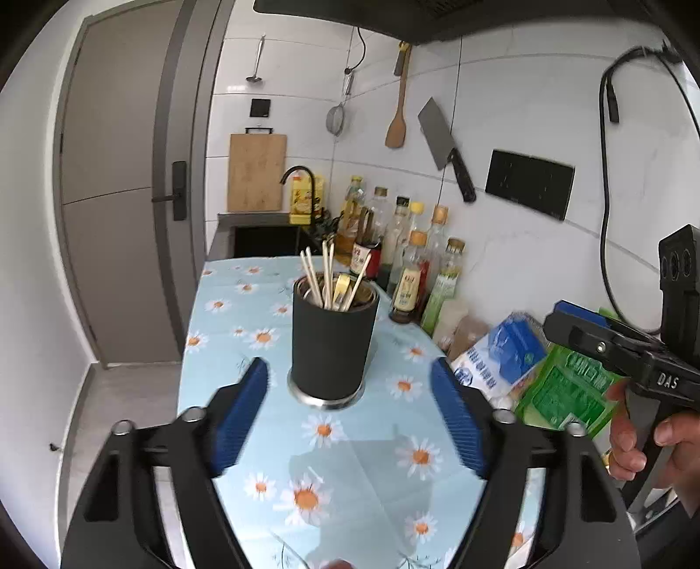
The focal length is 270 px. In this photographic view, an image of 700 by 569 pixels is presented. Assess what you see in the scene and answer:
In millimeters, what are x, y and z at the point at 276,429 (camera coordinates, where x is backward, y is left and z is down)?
(-311, 99, 178)

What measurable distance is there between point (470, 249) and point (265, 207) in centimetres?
96.7

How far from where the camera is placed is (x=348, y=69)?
890mm

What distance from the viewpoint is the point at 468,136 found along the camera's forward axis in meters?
0.45

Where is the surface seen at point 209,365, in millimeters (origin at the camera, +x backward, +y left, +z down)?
(-387, 232, 118)

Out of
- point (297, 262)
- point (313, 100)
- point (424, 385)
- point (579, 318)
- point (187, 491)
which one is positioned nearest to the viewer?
point (187, 491)

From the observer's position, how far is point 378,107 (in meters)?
0.76

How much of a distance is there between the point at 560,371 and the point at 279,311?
52.9cm

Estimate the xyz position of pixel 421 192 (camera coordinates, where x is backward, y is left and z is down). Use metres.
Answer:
(-0.622, -0.172, -0.248)

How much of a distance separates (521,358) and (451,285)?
0.21 metres

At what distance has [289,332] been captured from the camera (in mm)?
500

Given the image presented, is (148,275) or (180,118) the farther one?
(148,275)

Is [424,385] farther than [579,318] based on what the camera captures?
Yes

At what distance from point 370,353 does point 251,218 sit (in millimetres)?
938

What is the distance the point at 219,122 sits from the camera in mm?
901

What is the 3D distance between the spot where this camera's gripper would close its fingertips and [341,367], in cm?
21.0

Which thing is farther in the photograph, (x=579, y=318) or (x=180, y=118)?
(x=180, y=118)

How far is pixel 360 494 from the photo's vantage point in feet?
0.80

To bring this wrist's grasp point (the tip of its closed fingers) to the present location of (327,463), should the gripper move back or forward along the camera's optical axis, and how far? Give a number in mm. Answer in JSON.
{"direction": "forward", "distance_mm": 148}

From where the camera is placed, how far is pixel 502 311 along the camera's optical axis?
17.11 inches

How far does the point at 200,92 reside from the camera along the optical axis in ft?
2.60

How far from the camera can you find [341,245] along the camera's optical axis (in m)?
0.83

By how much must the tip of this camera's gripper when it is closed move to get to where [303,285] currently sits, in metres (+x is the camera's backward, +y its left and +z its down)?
(-0.218, 0.062, -0.045)

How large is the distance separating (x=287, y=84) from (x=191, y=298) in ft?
3.82

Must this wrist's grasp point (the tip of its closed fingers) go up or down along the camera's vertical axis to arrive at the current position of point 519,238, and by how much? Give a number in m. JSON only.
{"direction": "up", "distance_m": 0.128}

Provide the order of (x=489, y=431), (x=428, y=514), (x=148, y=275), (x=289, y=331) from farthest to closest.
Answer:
(x=148, y=275) > (x=289, y=331) > (x=428, y=514) > (x=489, y=431)

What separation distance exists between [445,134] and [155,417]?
1694 millimetres
